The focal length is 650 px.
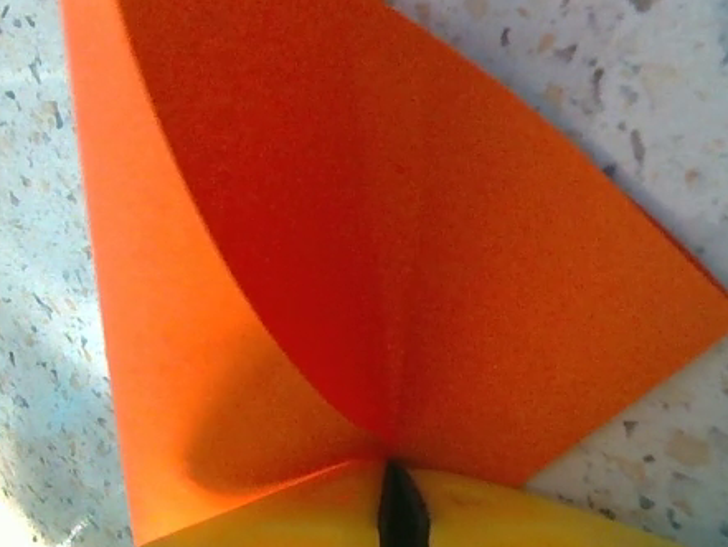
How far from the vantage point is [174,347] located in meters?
0.10

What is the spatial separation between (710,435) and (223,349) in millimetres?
64

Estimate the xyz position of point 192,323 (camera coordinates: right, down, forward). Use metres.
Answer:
(-0.026, 0.007, 0.099)

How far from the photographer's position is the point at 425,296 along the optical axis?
0.245 ft

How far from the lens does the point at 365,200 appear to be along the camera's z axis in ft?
0.24

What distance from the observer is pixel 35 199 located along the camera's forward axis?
127mm

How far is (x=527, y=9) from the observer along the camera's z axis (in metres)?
0.06

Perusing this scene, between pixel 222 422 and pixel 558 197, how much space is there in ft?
0.21

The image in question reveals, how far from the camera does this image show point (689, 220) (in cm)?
5.9

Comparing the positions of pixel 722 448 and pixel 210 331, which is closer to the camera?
pixel 722 448

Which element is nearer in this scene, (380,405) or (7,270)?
(380,405)

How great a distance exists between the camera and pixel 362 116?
71mm

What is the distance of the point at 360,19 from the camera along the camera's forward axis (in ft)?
0.22

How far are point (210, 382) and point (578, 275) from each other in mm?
59

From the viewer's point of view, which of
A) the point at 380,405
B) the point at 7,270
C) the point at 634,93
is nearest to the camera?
the point at 634,93

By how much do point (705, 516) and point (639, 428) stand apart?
11 mm

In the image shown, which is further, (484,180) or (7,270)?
(7,270)

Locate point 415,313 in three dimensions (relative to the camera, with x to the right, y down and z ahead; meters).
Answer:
(0.006, 0.005, 0.076)

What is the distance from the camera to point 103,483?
148 millimetres

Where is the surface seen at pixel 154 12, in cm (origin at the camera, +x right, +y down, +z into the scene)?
(-2.3, -2.8, 7.0)

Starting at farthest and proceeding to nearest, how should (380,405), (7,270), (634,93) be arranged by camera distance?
1. (7,270)
2. (380,405)
3. (634,93)

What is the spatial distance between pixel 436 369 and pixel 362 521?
19 millimetres

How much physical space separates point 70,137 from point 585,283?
92 mm
